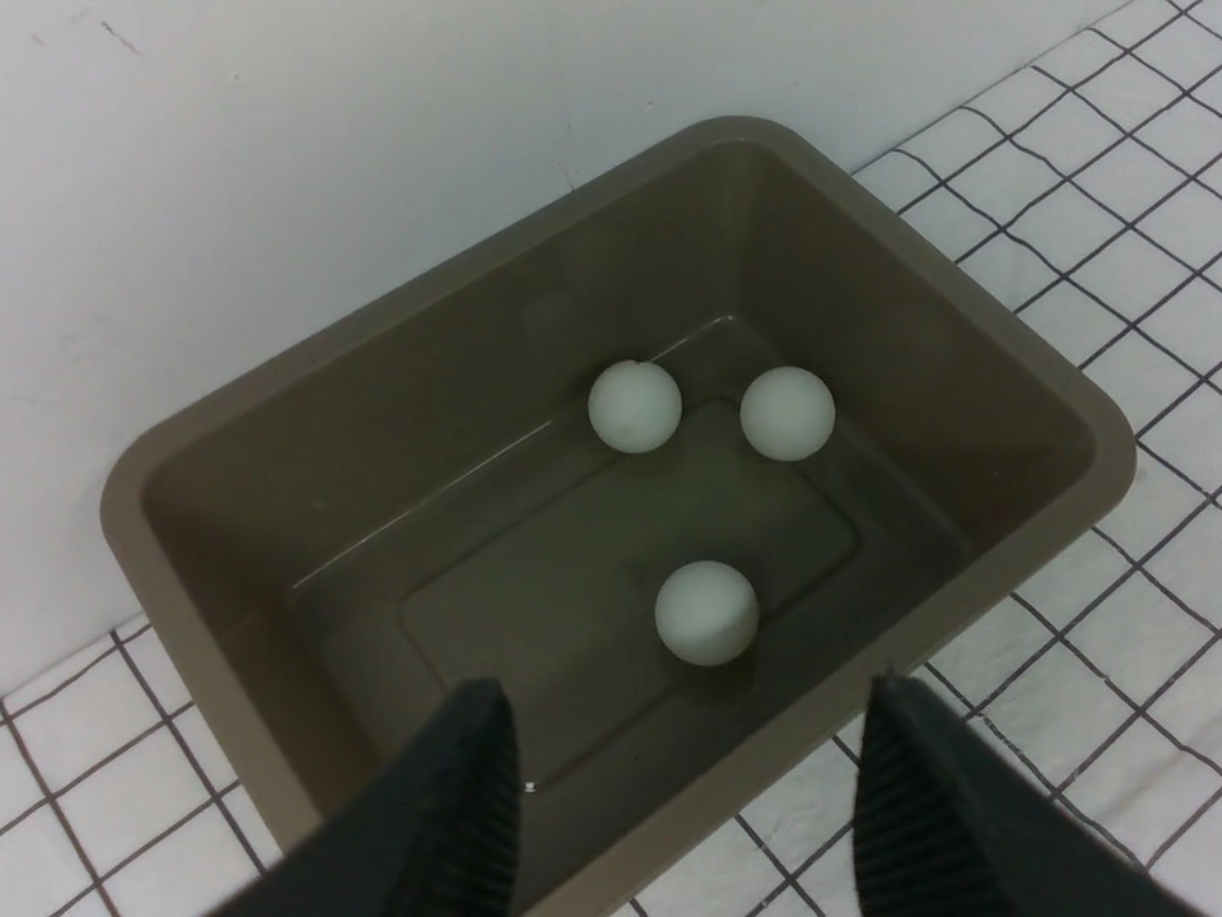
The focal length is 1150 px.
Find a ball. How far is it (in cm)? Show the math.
Position in the image: (703, 600)
Endpoints: (654, 613), (758, 613)
Size in pixels = 758 - 654 = 104 px
Physical size ~ 3.9 cm
Distance from the camera = focal length * physical size / size in pixels = 1150 * 3.9 / 104 = 43.1 cm
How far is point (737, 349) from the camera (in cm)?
53.1
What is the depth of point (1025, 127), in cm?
60.2
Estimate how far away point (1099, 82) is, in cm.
61.8
